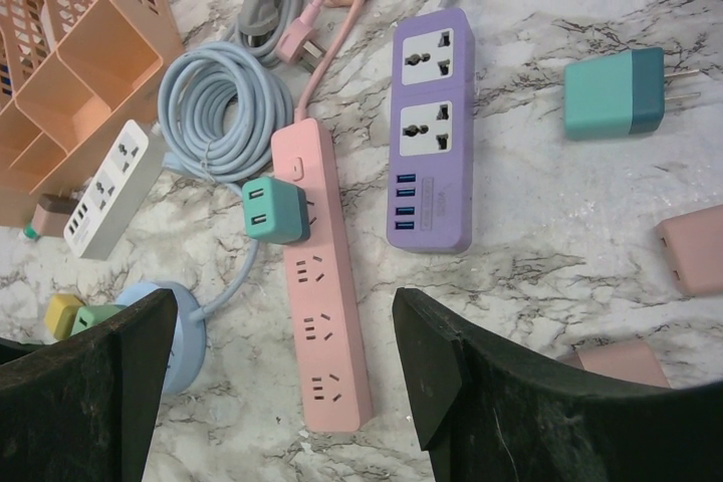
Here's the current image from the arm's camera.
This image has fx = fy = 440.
- If the gripper moves 4.6 inches forward, will its fingertips overshoot the pink power strip at (321, 290)?
- yes
- Is the teal USB plug at (274, 198) on the left-hand side of the gripper?
- yes
- Compared with the pink power strip at (321, 290), which side is the purple power strip at (431, 168) on in the image, left or right?
- right
- Should the round blue socket hub at (191, 335) be slid right or left to be centred horizontally, assuming the camera doesn't move?
- right
- If the robot picked up the round blue socket hub at (191, 335), which way would it have to carry it in the image to reach the teal USB plug at (274, 198), down or up?
- up
